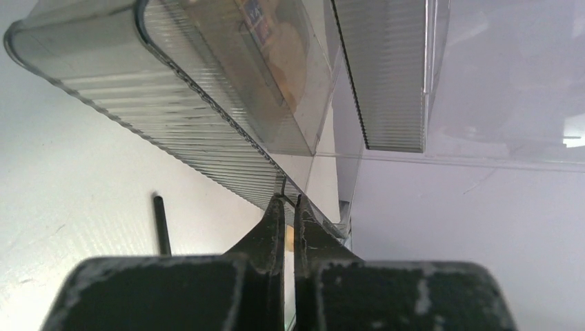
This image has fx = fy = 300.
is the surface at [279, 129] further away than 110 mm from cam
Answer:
Yep
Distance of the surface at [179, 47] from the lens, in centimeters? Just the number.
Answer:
19.4
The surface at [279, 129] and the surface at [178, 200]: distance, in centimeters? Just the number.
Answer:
11.5
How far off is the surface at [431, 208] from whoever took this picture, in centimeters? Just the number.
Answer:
60.5
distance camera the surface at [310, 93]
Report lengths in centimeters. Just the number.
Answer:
30.8
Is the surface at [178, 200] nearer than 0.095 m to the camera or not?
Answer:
Nope
